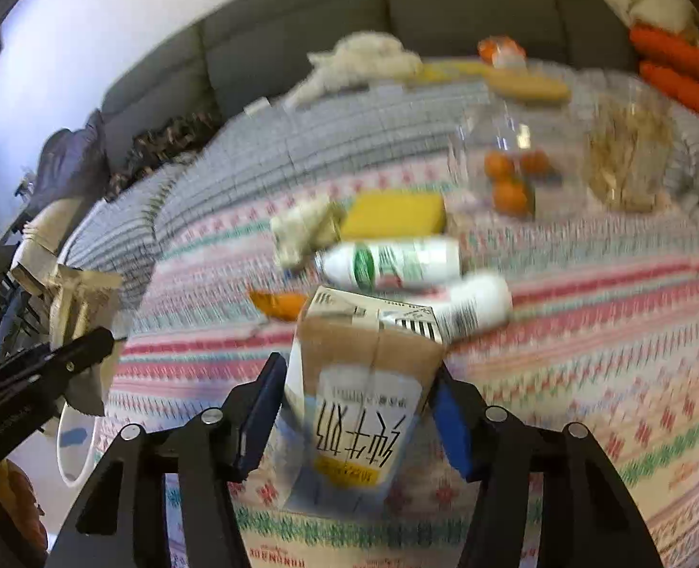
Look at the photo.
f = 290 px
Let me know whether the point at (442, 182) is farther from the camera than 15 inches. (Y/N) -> N
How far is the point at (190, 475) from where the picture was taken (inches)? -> about 2.0 inches
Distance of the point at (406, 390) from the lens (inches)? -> about 3.7 inches
